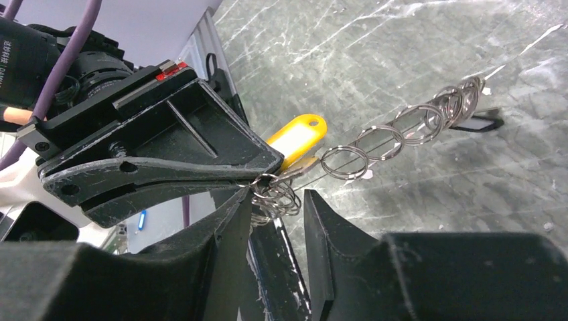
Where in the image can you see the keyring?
(366, 150)

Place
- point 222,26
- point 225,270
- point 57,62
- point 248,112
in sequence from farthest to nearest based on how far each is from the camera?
point 222,26 → point 248,112 → point 57,62 → point 225,270

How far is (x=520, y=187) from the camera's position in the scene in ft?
0.691

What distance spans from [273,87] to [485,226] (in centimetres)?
31.7

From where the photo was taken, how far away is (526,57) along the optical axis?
0.223m

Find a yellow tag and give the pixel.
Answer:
(295, 138)

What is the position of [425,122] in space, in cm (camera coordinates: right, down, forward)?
(11.9, -3.2, 25.3)

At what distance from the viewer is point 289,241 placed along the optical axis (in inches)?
14.03

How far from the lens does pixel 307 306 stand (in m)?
0.320

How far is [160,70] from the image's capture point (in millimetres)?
176

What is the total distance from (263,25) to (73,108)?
1.260ft

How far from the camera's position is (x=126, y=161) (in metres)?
0.151

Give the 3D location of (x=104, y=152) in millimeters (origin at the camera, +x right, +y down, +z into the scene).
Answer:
(-103, -4, 161)

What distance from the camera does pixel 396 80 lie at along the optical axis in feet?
0.973

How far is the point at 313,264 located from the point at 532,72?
240mm

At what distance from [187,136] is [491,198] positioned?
22.6 centimetres

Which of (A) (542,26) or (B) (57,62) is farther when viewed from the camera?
(A) (542,26)

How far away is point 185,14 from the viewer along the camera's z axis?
0.640 metres

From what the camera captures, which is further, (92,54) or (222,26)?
(222,26)
